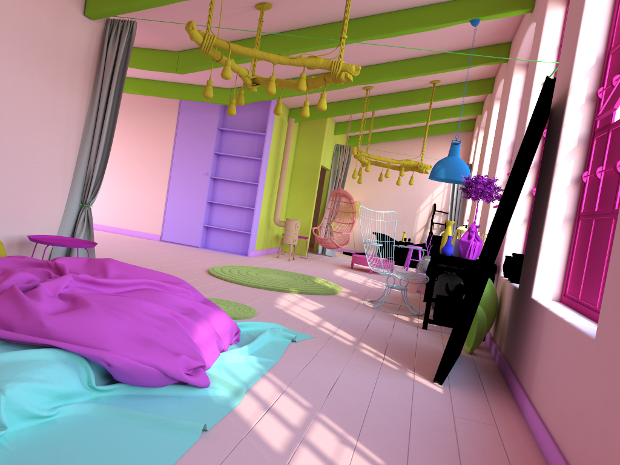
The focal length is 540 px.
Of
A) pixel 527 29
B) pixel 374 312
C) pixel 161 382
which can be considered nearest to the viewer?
pixel 161 382

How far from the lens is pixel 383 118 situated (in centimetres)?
1279

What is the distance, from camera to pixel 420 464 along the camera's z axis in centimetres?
250

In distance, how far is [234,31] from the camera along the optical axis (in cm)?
686

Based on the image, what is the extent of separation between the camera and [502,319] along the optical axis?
4.92 meters

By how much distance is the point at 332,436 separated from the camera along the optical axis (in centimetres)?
265

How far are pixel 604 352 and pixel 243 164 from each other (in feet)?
28.6

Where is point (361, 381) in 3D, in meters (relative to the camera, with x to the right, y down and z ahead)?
(0.34, 0.96, 3.62)

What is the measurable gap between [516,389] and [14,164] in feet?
15.0

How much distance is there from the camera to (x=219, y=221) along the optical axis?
34.5 feet

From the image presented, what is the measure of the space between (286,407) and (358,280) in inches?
253

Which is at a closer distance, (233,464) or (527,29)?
(233,464)

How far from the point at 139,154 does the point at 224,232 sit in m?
2.28

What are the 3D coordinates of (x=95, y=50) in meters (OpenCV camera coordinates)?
(-2.26, -1.99, 5.67)

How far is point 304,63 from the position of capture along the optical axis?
499 centimetres

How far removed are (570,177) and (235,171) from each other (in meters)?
7.43

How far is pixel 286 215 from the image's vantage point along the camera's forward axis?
1226cm

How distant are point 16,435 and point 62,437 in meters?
0.17

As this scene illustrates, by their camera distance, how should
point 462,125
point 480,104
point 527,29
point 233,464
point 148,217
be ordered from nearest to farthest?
point 233,464, point 527,29, point 148,217, point 480,104, point 462,125

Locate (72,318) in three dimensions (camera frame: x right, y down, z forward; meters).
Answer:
(-1.17, 0.40, 2.65)

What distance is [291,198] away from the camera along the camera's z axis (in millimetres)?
12216

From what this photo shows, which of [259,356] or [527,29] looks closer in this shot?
[259,356]

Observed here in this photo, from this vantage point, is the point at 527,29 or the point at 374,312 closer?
the point at 374,312
